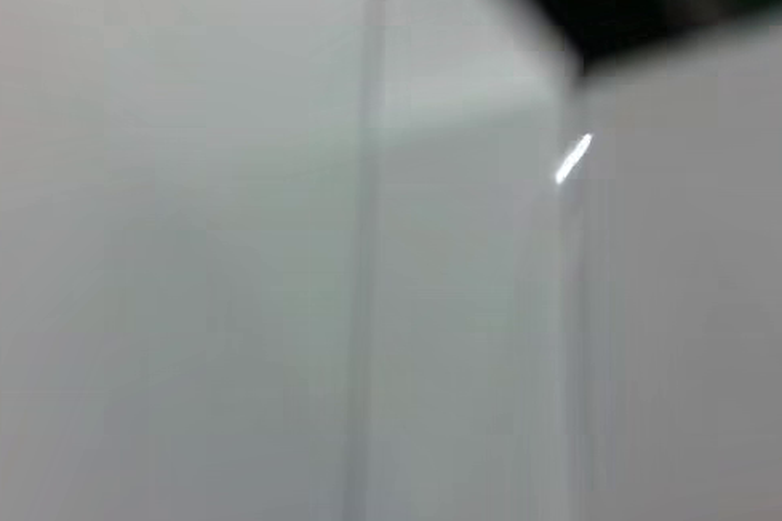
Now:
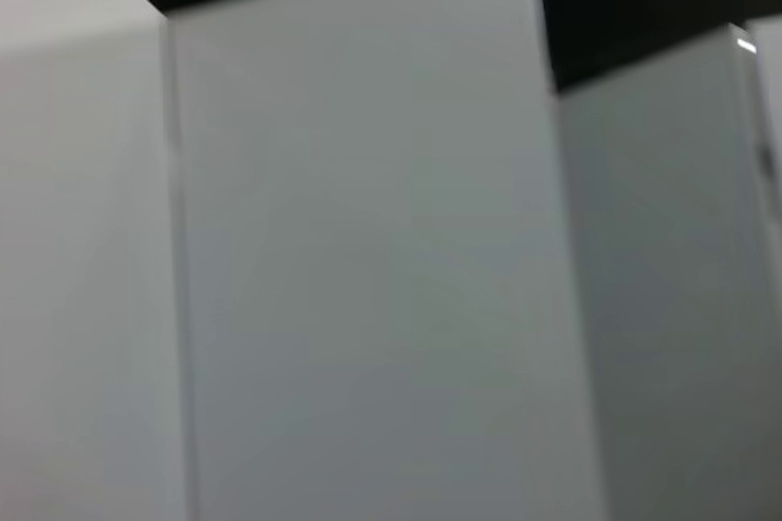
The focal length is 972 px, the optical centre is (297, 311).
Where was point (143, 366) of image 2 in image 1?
[550, 436]
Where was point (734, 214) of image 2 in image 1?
out of view
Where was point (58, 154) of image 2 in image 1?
[482, 208]
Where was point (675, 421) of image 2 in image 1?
out of view
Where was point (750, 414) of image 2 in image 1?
out of view
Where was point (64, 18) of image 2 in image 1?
[492, 74]
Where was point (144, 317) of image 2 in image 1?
[552, 383]
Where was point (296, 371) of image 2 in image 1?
[729, 459]
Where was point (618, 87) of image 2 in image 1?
out of view
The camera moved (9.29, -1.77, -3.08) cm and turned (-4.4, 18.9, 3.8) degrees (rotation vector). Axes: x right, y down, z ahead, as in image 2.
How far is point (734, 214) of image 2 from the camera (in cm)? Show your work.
Match in image 1: out of view, so can't triangulate
Depth by eye ~ 113.0 cm
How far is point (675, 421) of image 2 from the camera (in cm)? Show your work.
Match in image 1: out of view, so can't triangulate
Depth by eye ~ 110.2 cm
